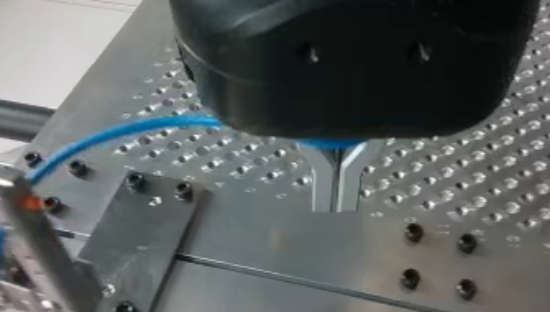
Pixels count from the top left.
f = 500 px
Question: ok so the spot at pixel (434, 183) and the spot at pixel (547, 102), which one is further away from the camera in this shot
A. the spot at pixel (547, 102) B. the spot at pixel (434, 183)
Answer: A.

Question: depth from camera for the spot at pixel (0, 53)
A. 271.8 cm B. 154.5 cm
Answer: B.

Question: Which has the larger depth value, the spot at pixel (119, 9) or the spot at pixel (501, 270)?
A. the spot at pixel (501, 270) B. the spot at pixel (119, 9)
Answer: B.

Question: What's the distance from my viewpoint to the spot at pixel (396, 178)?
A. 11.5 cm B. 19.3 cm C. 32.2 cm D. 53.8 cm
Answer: C.

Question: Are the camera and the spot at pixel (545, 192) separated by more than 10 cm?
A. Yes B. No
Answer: A.

